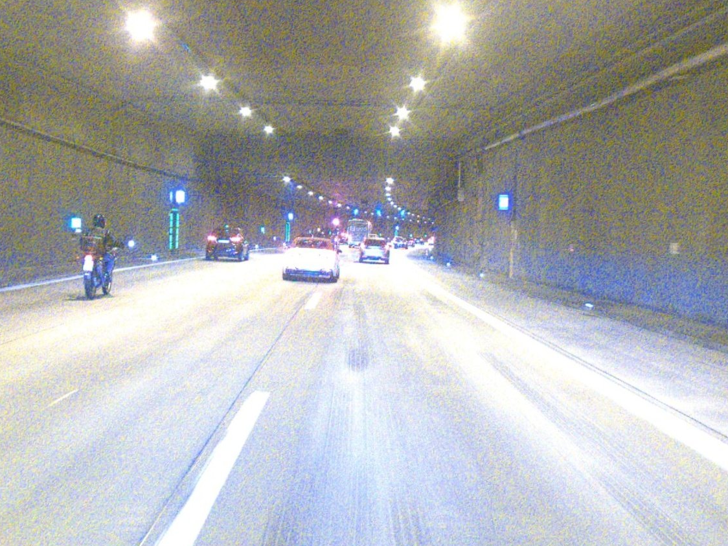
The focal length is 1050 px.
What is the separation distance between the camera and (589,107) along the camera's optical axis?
2743 cm

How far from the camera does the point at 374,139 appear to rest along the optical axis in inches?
2569

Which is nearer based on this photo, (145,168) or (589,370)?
(589,370)

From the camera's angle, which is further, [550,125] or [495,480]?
[550,125]

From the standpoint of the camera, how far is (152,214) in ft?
163

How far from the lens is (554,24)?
22.5m

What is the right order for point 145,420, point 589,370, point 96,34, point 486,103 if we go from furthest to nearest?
point 486,103 > point 96,34 > point 589,370 > point 145,420

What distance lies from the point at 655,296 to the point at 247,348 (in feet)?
38.0

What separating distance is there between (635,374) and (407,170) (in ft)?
176

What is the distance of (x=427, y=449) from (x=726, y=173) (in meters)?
12.5

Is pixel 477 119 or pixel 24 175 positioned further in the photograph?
pixel 477 119

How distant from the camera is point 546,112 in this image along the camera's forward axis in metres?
35.3

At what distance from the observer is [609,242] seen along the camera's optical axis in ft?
87.1

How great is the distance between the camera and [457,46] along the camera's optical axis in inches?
1032

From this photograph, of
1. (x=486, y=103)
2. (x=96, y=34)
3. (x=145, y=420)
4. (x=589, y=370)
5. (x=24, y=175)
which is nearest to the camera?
(x=145, y=420)

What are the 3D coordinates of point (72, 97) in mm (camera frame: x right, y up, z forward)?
(-9879, 5665, 35474)

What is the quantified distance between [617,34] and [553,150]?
413 inches

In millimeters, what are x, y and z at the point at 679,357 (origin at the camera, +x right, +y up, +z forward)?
(4255, -1087, 14078)

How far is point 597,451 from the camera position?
297 inches

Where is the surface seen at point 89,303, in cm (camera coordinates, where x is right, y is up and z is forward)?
(-559, -59, 2144)

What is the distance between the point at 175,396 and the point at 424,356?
4.51 meters

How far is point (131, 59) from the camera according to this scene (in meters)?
30.1

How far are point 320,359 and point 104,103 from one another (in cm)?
2959
